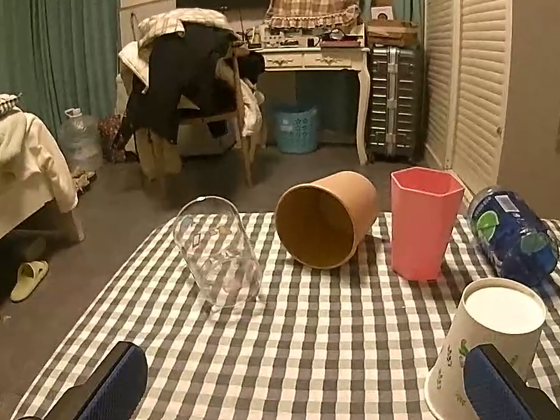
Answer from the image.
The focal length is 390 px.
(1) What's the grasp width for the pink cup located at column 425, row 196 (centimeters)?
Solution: I'd say 5.6 cm.
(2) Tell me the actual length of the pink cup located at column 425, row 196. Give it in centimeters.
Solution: 10.7 cm.
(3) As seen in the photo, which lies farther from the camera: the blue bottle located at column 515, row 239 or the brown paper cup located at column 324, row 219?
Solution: The brown paper cup is more distant.
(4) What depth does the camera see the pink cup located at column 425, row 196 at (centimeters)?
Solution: It's roughly 30.7 cm from the lens.
